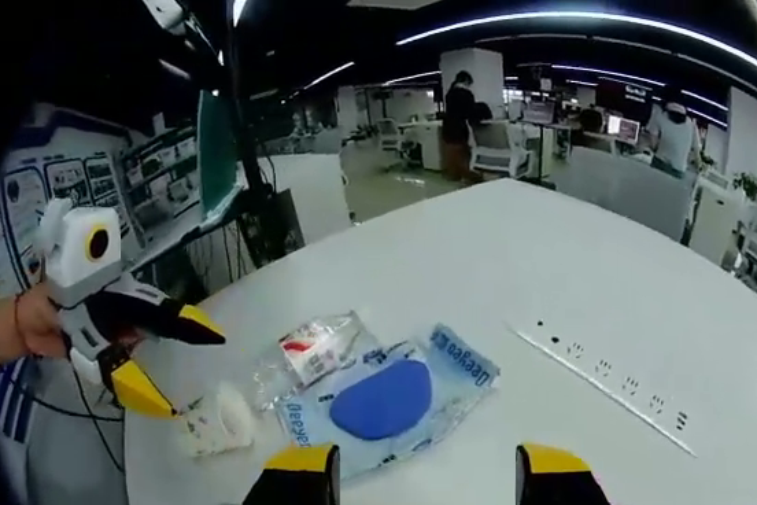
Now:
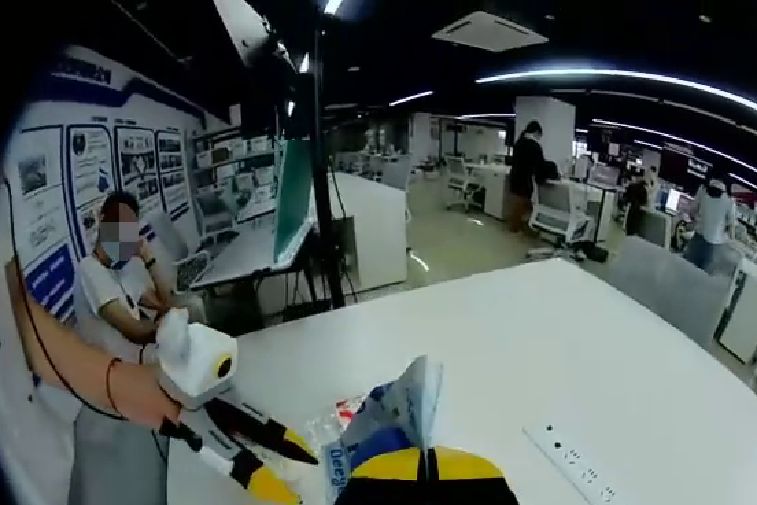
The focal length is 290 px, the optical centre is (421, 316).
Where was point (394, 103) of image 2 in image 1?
[316, 81]
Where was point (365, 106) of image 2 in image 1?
[287, 90]
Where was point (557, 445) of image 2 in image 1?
[554, 339]
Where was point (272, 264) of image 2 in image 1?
[201, 222]
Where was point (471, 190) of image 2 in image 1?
[406, 148]
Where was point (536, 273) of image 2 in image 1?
[489, 192]
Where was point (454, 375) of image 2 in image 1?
[415, 289]
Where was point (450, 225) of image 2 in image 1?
[390, 185]
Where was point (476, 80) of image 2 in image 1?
[397, 42]
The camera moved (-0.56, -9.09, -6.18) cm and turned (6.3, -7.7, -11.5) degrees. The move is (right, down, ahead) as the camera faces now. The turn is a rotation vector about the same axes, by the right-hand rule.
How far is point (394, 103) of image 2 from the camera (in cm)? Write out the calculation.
In image 1: (316, 81)
Lens distortion: too large to triangulate
Depth by eye ≈ 438.5 cm
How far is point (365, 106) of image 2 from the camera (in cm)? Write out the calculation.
In image 1: (287, 90)
Lens distortion: too large to triangulate
Depth by eye ≈ 431.2 cm
